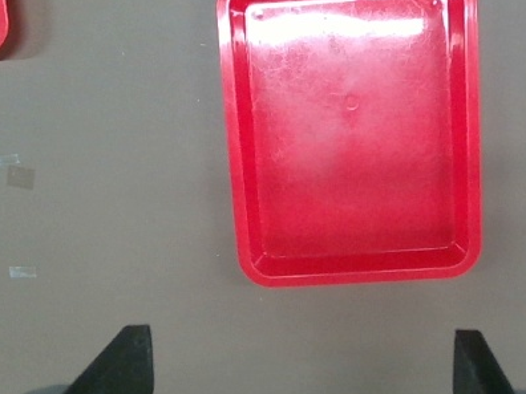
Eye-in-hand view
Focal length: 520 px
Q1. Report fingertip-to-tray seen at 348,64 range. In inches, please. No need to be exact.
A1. About 17 inches.

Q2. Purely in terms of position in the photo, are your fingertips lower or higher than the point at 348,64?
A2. Lower.

